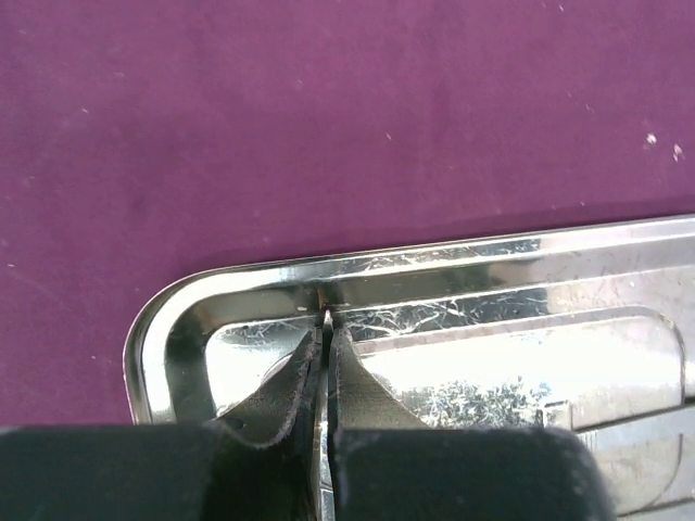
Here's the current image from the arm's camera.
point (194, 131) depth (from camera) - 5.3 inches
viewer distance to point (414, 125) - 5.5 inches
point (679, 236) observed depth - 6.1 inches
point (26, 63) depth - 5.0 inches
